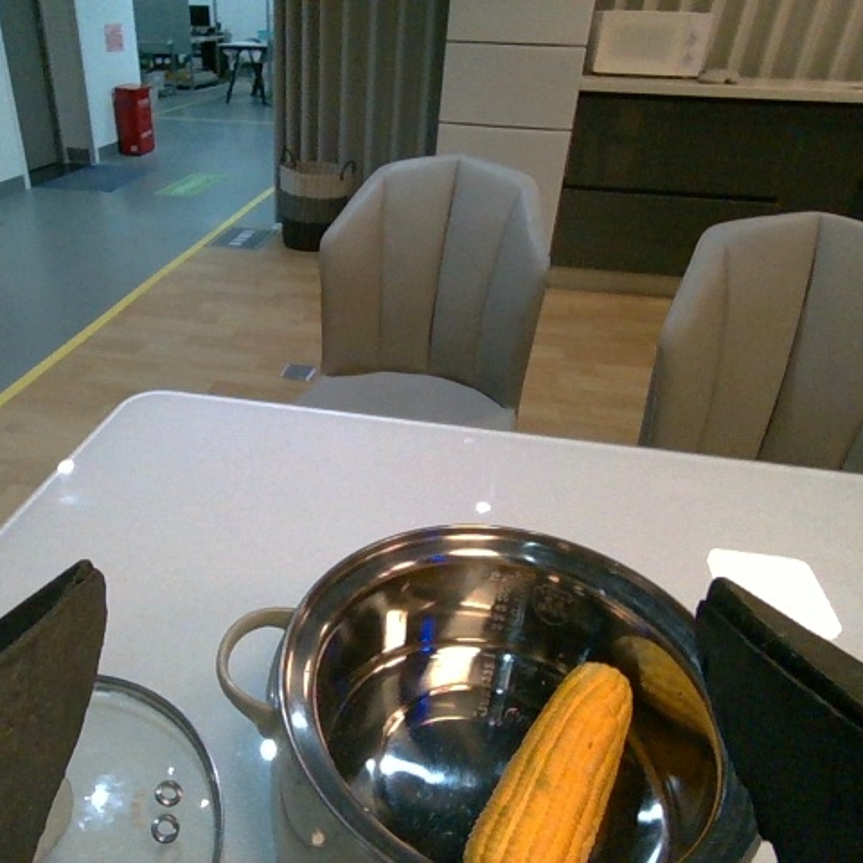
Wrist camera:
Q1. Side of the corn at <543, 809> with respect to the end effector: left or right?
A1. right

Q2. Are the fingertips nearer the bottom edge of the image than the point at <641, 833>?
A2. no

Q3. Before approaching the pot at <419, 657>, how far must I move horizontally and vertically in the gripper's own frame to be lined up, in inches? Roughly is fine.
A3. right by 2 inches and down by 11 inches

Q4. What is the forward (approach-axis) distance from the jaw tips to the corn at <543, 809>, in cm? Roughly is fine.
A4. about 11 centimeters

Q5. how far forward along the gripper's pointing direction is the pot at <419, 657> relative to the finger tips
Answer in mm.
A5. about 248 millimeters

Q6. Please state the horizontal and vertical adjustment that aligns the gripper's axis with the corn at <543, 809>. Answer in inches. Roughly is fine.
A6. right by 3 inches and down by 9 inches

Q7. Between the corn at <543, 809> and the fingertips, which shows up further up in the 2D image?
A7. the fingertips

